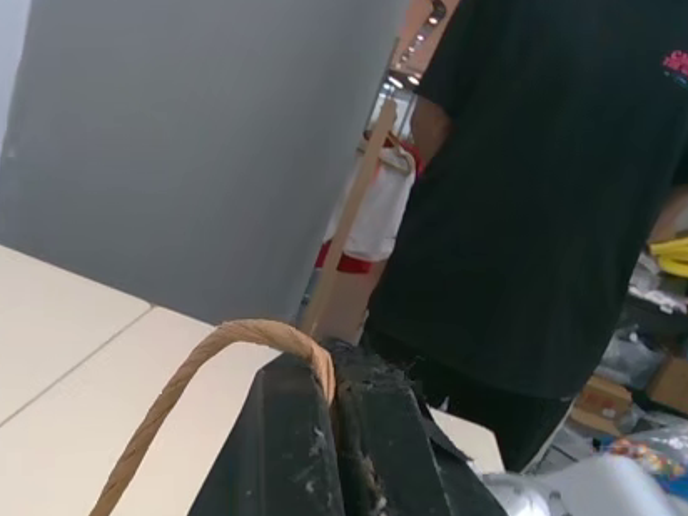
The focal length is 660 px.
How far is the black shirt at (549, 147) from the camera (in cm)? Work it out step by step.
True size: about 37.2 cm
Opposite edges: (419, 86), (663, 201)
Apparent size = sqrt((663 - 419)^2 + (201 - 86)^2) = 270 px
Depth = focal length * true size / apparent size = 660 * 37.2 / 270 = 90.9 cm
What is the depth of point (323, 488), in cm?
6.2
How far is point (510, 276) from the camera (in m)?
0.913
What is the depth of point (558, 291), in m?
0.913
